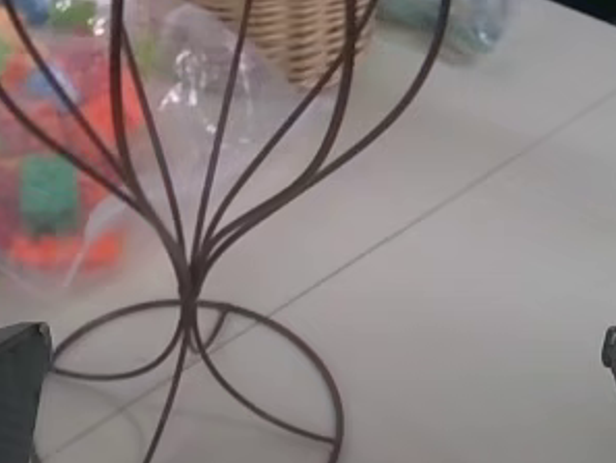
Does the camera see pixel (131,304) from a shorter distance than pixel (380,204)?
yep
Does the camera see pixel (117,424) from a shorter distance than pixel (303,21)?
yep
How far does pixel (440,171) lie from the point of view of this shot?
56.1 cm.
